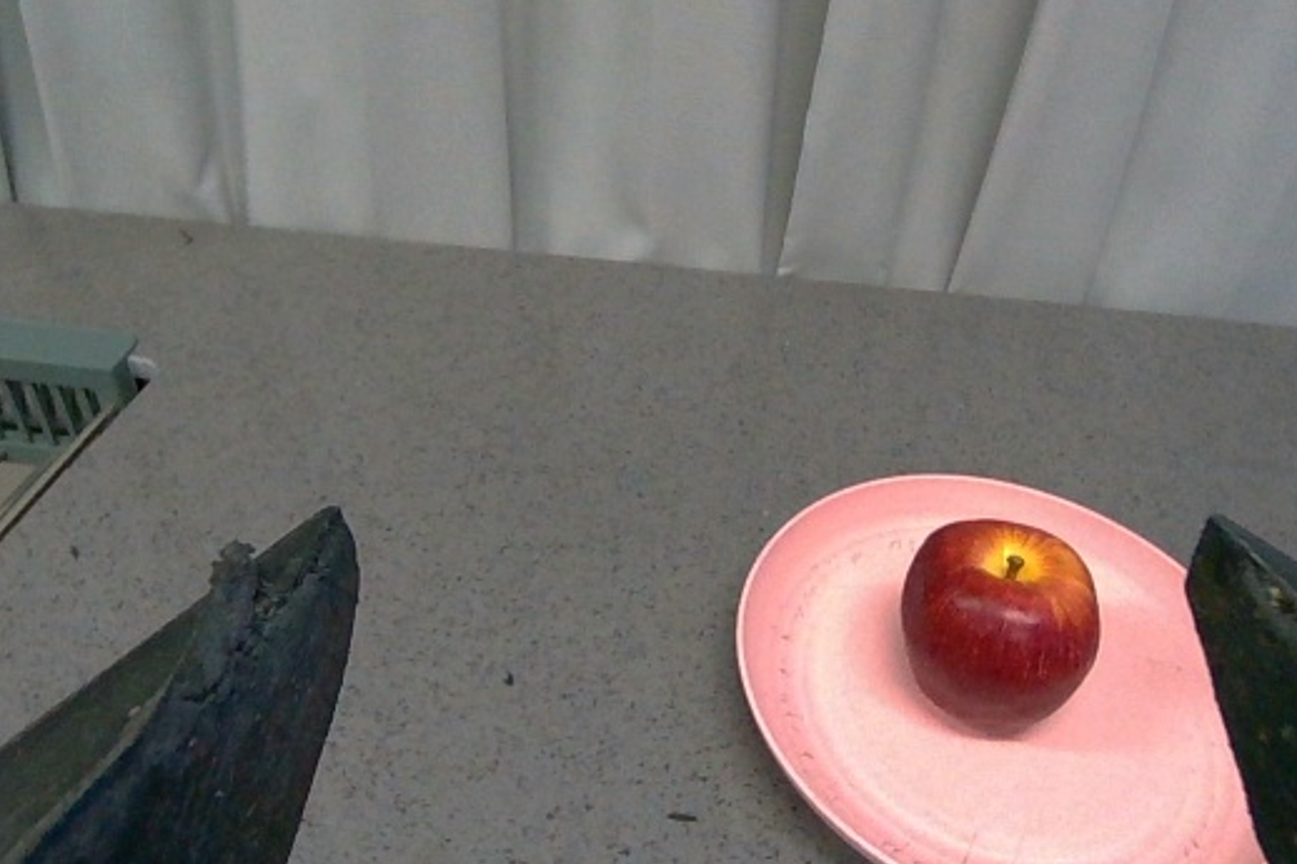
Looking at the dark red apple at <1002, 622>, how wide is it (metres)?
Approx. 0.074 m
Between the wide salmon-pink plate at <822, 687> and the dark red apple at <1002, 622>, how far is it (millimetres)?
Approx. 87 mm
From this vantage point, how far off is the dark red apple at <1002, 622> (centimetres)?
Approx. 37.8 cm
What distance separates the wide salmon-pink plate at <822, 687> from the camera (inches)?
Approx. 16.7 in
